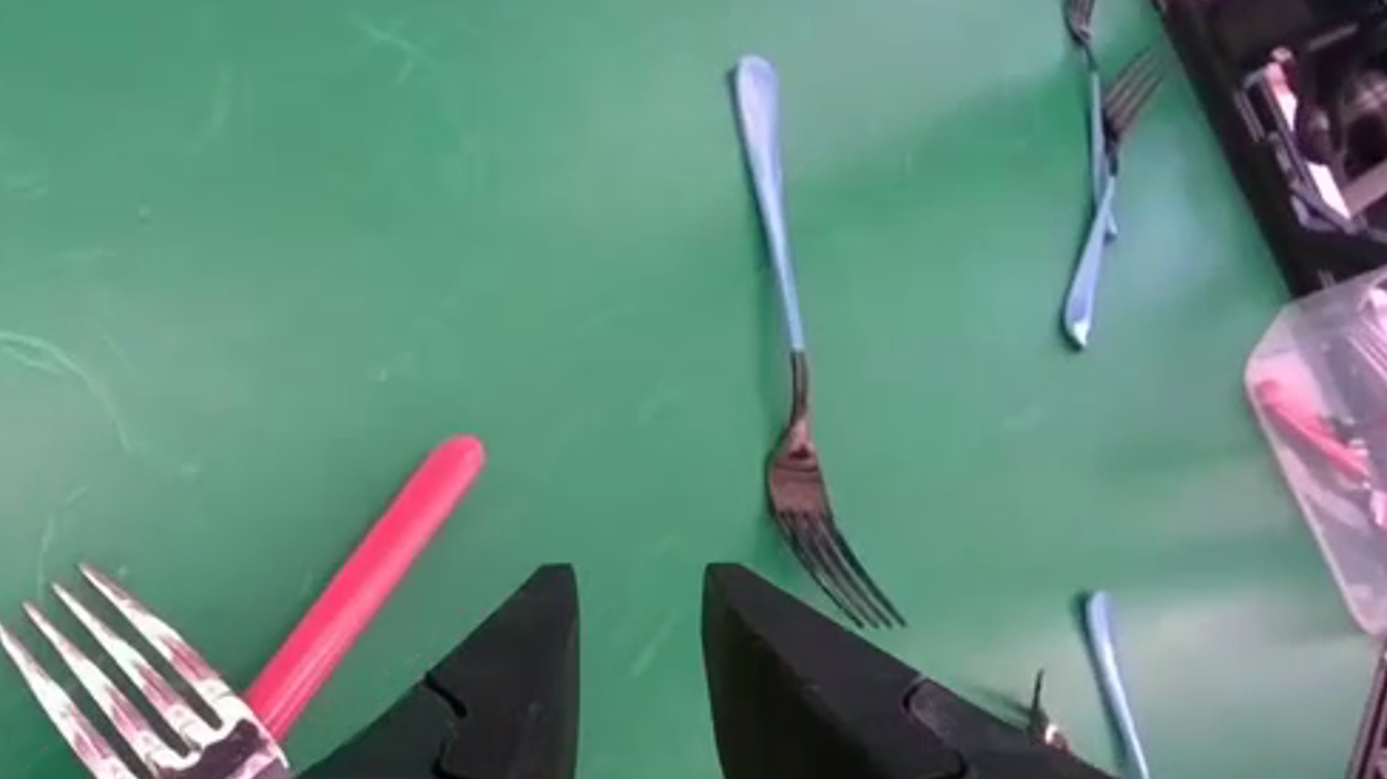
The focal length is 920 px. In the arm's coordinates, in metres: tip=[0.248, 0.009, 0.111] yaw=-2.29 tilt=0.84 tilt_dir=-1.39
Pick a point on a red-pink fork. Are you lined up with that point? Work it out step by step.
Red-pink fork: pixel (365, 595)
Spot straight below the gripper: (331, 647)
Error right in the image ≈ 0.007 m
Error up in the image ≈ 0.010 m
Image right, in the arm's axes = (cos(yaw), sin(yaw)) = (cos(-2.29), sin(-2.29)) = (-0.659, -0.752)
Image up, in the arm's axes = (-sin(yaw), cos(yaw)) = (0.752, -0.659)
Move = error right × image right + error up × image up = 0.007 × (-0.659, -0.752) + 0.010 × (0.752, -0.659) = (0.003, -0.012) m
New position = tip + move = (0.248, 0.009) + (0.003, -0.012) = (0.251, -0.003) m
Distance to move = √(0.003² + (-0.012)²) = 0.012 m
Lined up (within 0.02 m)? 0.012 < 0.02, so yes
